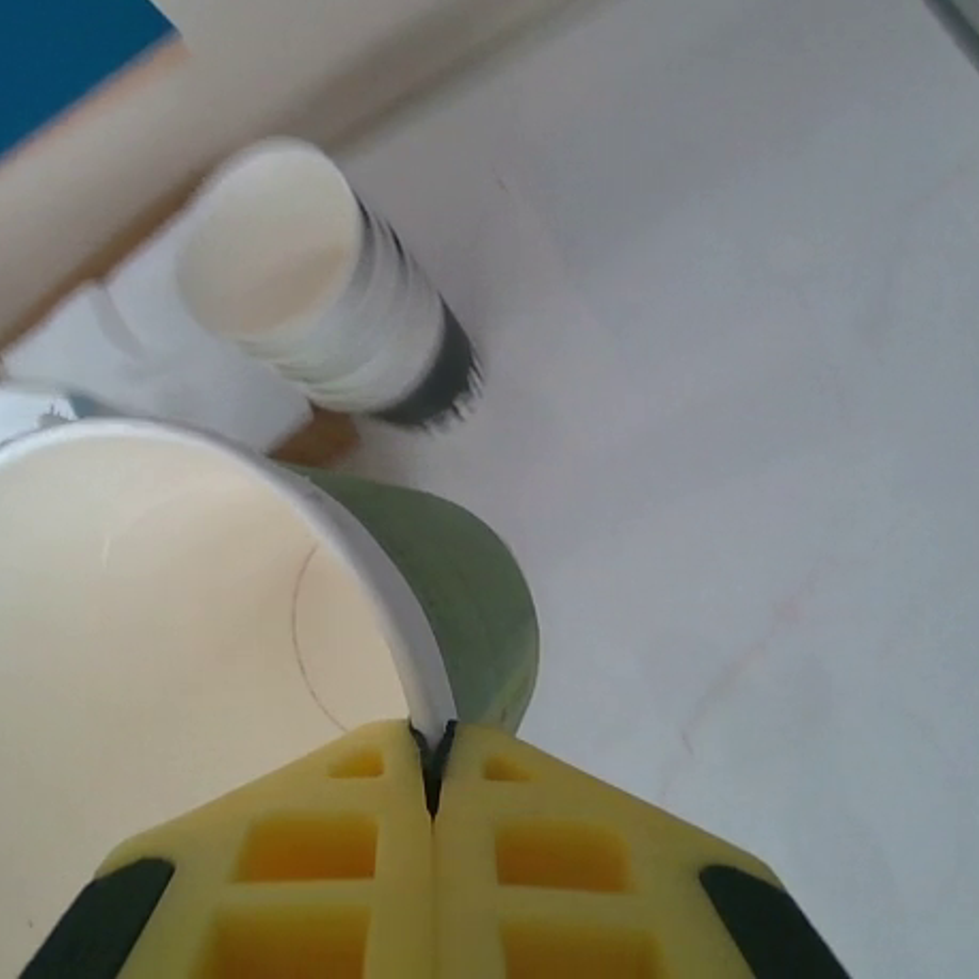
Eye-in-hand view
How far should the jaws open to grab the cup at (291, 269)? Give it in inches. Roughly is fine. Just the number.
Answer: 3
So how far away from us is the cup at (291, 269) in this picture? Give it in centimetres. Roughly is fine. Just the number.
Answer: 36
